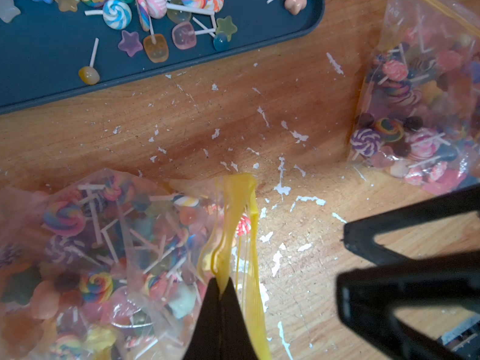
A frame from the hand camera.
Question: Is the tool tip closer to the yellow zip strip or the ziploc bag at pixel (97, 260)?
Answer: The ziploc bag

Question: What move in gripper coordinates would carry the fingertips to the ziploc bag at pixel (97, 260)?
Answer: Left 9.2 cm, then down 4.0 cm, then forward 4.9 cm

